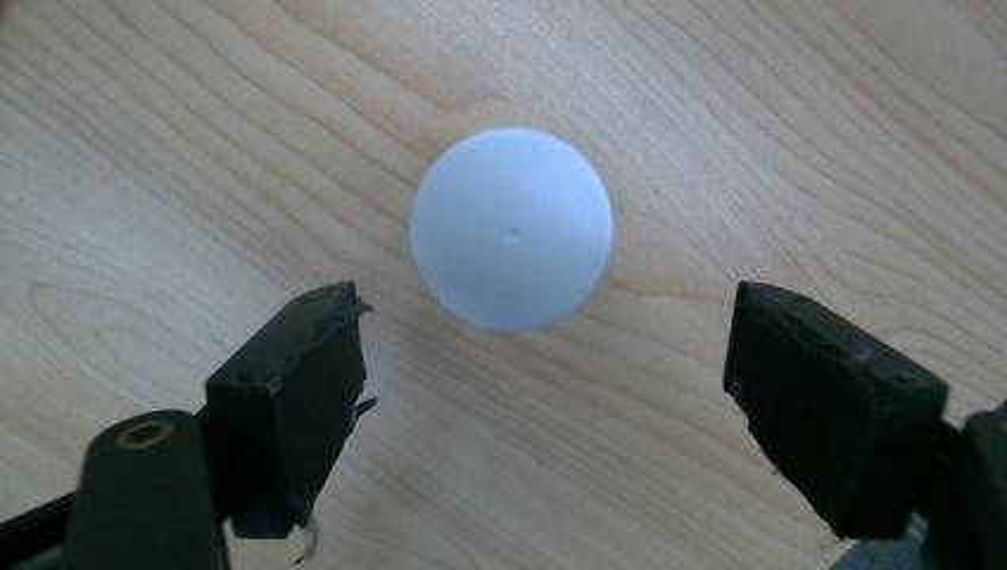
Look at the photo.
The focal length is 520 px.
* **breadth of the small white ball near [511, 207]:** 39 mm
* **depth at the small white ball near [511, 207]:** 100 mm
